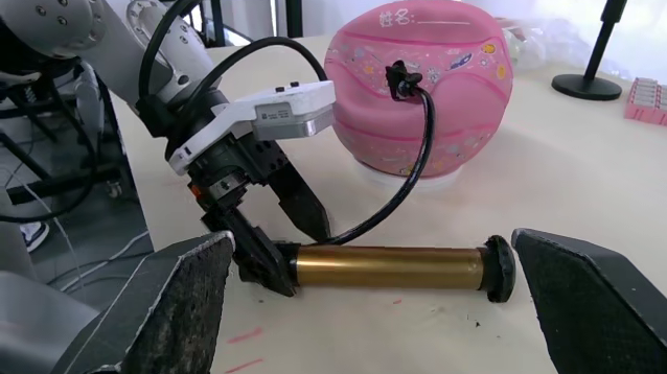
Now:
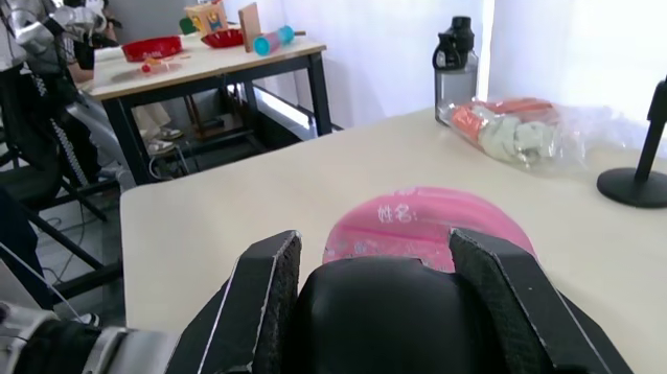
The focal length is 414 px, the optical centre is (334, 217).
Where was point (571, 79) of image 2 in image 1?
[537, 5]
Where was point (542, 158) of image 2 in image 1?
[507, 57]
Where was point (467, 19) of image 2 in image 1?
out of view
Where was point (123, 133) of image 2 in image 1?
hidden
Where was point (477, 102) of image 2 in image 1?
hidden
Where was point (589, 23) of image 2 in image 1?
out of view
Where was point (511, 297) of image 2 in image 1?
on the gripper
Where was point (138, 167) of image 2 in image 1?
hidden
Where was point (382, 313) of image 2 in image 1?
moved
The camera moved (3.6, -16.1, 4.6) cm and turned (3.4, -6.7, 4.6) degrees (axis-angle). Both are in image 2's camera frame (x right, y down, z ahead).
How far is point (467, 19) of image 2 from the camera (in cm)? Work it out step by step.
Same point in image 1: out of view, so can't triangulate
Estimated depth: about 73.9 cm
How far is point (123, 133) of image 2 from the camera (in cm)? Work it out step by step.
Same point in image 1: hidden, so can't triangulate
Estimated depth: about 127.2 cm
